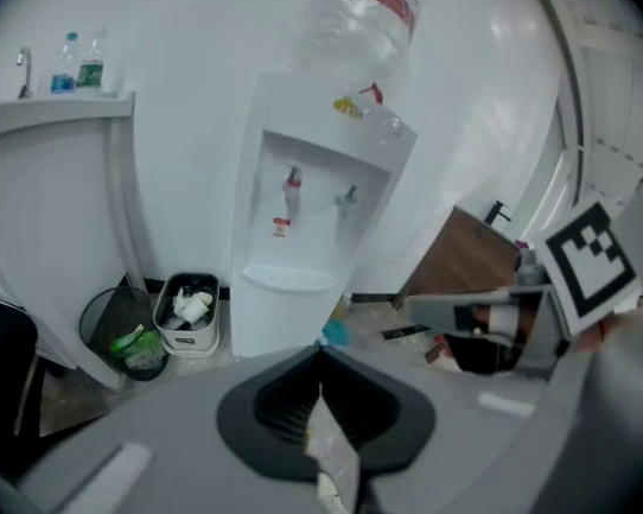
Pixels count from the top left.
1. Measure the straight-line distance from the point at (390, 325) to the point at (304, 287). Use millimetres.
approximately 807 mm
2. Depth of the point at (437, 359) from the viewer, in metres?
approximately 0.834 m
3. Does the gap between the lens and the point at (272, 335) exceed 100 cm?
no
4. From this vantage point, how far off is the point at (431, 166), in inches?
approximately 25.2 in
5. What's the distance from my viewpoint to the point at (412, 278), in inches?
approximately 40.5 in
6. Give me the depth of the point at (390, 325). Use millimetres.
approximately 985 mm
